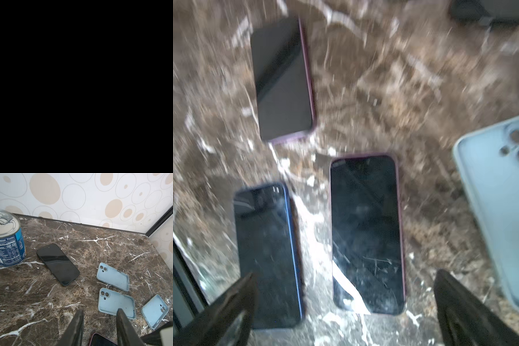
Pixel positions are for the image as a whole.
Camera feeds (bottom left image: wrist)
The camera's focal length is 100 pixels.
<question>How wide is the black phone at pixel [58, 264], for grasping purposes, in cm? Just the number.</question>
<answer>7.4</answer>
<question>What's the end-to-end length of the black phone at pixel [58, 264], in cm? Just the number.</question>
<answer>15.0</answer>
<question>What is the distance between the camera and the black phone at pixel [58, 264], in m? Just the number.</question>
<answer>0.328</answer>
